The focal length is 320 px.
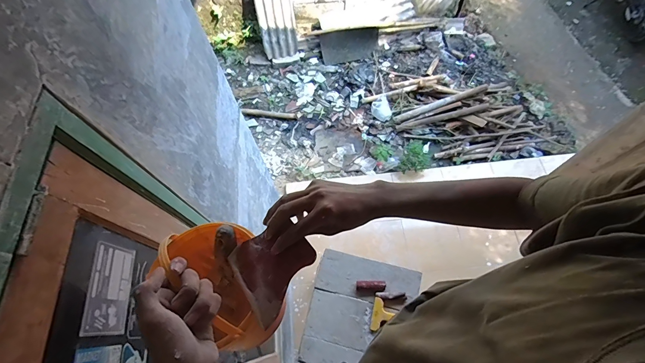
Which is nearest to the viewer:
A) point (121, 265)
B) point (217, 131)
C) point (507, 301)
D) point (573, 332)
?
point (573, 332)

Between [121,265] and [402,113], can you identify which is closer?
[121,265]

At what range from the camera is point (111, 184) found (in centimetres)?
49.1

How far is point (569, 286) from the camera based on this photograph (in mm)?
221

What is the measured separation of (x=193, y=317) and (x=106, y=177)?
0.303 meters

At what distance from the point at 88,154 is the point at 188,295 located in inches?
11.02

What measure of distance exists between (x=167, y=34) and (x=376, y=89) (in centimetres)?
217.0

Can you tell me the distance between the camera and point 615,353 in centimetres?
16.7

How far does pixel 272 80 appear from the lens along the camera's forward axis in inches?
109.79

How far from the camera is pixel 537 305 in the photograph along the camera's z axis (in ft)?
0.761

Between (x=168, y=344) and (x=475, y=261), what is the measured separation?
7.220 ft

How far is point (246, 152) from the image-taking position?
131.5cm

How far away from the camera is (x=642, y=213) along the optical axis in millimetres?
213

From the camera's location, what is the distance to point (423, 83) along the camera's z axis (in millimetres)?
2536

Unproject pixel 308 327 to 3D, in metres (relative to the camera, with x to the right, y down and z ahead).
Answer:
(-0.045, 0.479, 1.039)

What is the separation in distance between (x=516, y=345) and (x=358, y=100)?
2.563 metres

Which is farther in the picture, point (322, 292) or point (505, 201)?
point (322, 292)

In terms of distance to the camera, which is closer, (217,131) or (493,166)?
(217,131)

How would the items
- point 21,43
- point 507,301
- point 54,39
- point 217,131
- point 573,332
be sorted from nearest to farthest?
1. point 573,332
2. point 507,301
3. point 21,43
4. point 54,39
5. point 217,131

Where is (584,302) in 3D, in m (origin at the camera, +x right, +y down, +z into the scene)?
(0.168, 0.078, 0.203)

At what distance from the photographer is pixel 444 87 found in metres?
2.575

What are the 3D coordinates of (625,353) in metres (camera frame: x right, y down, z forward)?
(0.157, 0.089, 0.164)

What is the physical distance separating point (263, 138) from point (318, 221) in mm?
2383
